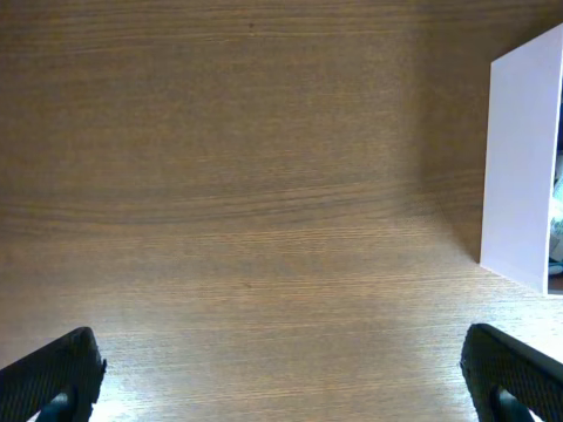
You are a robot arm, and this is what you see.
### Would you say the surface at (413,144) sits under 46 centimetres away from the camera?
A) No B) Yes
B) Yes

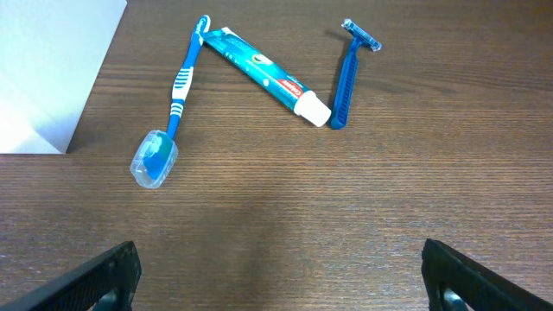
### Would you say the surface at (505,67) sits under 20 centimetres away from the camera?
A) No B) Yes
A) No

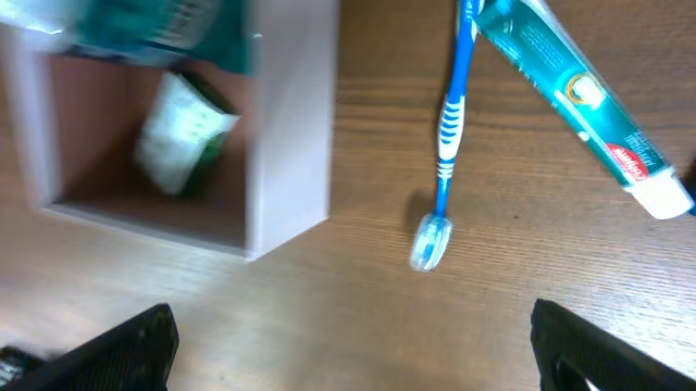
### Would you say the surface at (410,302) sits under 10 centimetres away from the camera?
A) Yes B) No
B) No

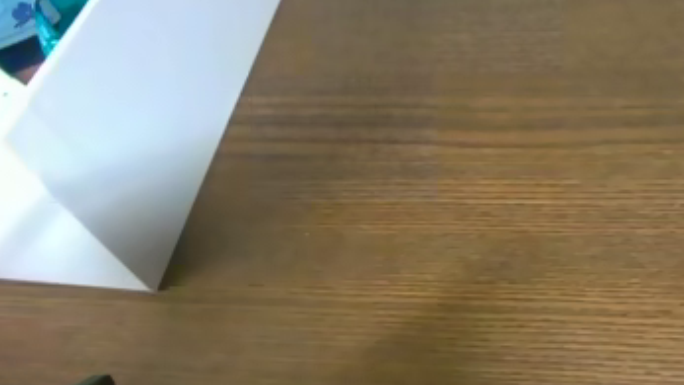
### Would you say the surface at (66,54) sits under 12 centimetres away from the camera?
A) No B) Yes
A) No

